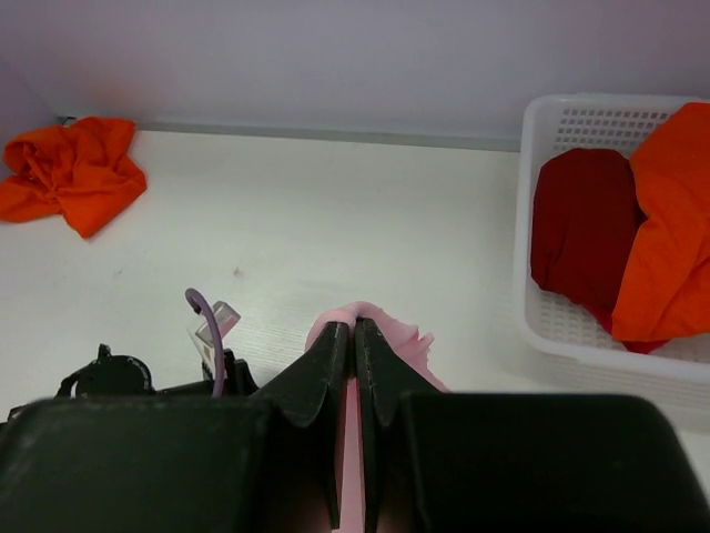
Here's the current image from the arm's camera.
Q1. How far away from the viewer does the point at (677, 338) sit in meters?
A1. 0.487m.

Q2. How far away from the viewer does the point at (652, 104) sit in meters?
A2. 0.534m.

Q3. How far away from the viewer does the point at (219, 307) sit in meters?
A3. 0.438m.

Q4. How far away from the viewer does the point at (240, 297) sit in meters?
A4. 0.614m.

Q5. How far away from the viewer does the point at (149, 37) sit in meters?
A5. 0.647m.

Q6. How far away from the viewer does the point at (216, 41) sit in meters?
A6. 0.630m.

